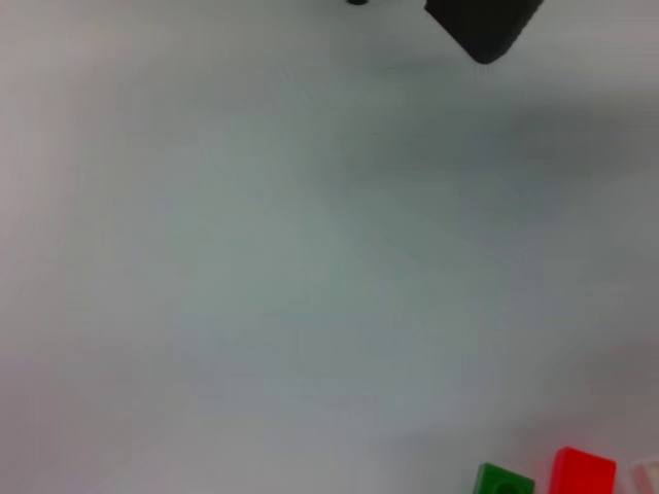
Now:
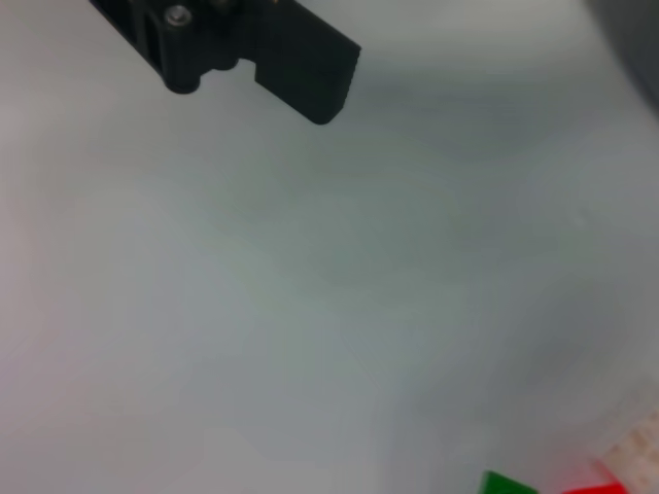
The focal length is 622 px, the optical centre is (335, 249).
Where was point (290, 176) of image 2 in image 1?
[396, 152]
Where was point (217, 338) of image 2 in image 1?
[302, 290]
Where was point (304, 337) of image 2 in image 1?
[386, 305]
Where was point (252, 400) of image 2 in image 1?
[327, 355]
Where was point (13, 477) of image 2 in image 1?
[84, 381]
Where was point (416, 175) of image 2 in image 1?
[521, 174]
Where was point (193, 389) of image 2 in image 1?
[271, 333]
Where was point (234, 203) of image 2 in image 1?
[337, 167]
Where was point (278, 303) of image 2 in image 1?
[366, 268]
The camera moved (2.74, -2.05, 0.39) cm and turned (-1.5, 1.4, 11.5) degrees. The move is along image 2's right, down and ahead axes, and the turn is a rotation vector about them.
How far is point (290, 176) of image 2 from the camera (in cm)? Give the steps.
Same point in image 1: (396, 152)
Lens distortion: small
Corrected for the turn = (396, 152) rotated by (1.5, -1.4, -11.5) degrees = (359, 127)
Parallax in x = 359 - 290 = 69 px
Pixels from centre = 359 - 335 = 24 px
Depth = (focal length · move right - pixels from centre · move ahead) / parallax = (622 · 2.74 - 24 · 0.39) / 69 = (1704.28 - 9.36) / 69 = 1694.92 / 69 = 24.6 cm
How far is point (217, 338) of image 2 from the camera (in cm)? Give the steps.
Same point in image 1: (302, 290)
Lens distortion: small
Corrected for the turn = (302, 290) rotated by (1.5, -1.4, -11.5) degrees = (294, 281)
Parallax in x = 294 - 217 = 77 px
Pixels from centre = 294 - 335 = -41 px
Depth = (focal length · move right - pixels from centre · move ahead) / parallax = (622 · 2.74 - (-41) · 0.39) / 77 = (1704.28 - (-15.99)) / 77 = 1720.27 / 77 = 22.3 cm
